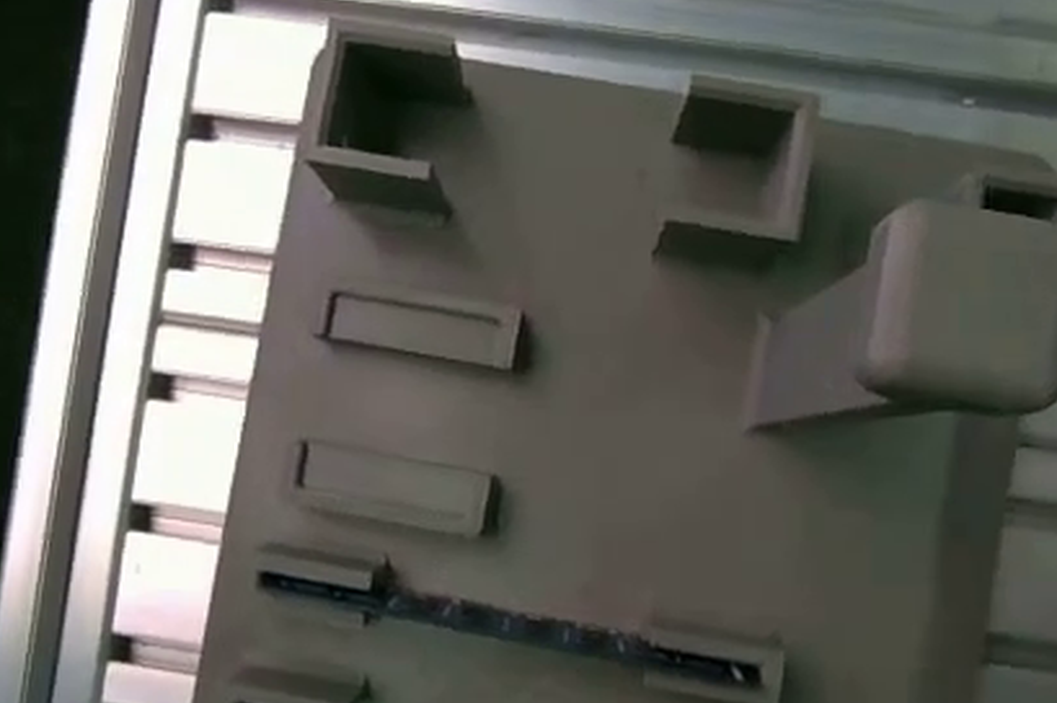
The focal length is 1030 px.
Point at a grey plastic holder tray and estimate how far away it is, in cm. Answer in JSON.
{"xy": [572, 507], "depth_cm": 29.1}
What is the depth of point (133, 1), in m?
0.310
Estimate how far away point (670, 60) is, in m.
0.300
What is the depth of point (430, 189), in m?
0.270
